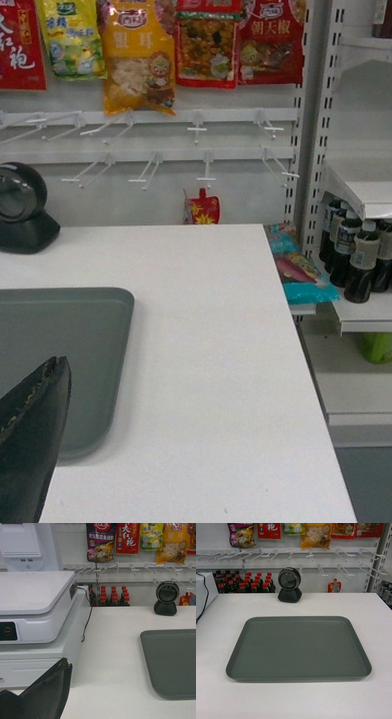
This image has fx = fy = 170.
1. Determine whether the cash register at [29, 613] is within 0.5 m of the end-effector fingertips.
Yes
